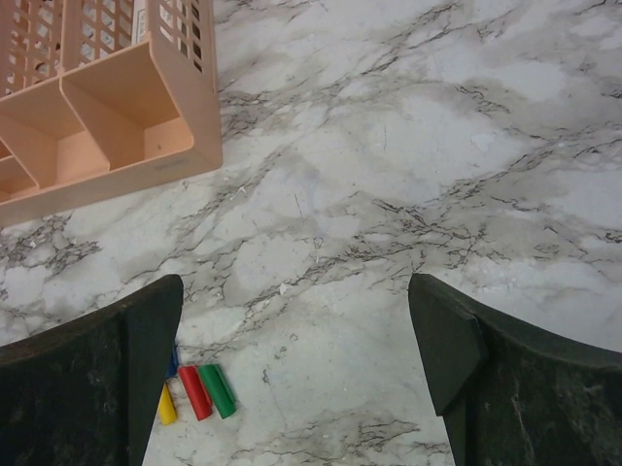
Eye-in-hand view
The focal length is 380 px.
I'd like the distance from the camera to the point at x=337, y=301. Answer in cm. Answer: Estimated at 27.4 cm.
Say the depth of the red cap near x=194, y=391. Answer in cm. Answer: Roughly 28.5 cm from the viewpoint.
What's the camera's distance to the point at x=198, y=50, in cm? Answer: That's 33.4 cm.
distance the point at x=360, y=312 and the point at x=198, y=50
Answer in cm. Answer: About 26.2 cm, straight-line.
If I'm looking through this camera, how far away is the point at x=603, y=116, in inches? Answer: Approximately 9.6 in.
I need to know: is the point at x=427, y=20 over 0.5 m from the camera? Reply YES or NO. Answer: NO.
